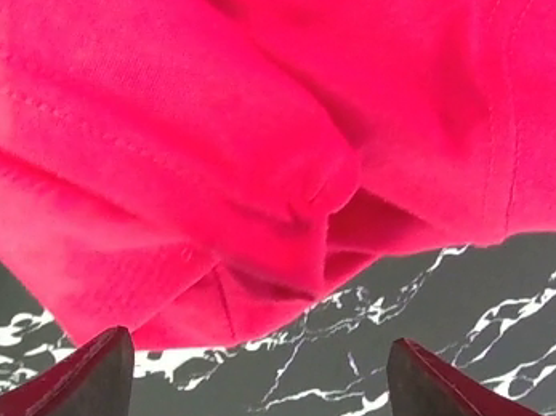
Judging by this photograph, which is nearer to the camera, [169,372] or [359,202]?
[359,202]

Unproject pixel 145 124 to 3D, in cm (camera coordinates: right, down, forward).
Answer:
(-2.9, -1.8, 13.6)

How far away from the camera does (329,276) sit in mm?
185

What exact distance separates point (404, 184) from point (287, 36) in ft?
0.158

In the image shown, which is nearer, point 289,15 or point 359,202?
point 289,15

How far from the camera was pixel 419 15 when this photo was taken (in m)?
0.157

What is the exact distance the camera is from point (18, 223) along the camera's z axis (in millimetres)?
152

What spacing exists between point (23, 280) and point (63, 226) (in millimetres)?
26

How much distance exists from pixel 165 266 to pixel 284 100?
0.186 feet

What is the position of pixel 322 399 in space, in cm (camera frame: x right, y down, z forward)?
(1.8, 7.9, 25.3)

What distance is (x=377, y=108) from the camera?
0.158 m

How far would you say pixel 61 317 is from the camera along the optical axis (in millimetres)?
174

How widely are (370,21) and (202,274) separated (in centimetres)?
7.8

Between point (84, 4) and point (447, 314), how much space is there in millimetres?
175

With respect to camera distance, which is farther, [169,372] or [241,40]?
[169,372]

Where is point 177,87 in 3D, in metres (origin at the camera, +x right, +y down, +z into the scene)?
(-0.021, -0.025, 0.134)

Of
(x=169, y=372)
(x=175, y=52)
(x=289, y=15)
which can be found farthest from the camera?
(x=169, y=372)

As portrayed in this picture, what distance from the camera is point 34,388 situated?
4.04 inches

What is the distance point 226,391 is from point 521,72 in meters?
0.150

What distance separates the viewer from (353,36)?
156mm

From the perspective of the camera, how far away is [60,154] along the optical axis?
136mm

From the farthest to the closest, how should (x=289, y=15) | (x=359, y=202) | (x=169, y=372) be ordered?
(x=169, y=372), (x=359, y=202), (x=289, y=15)

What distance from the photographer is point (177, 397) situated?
9.01 inches
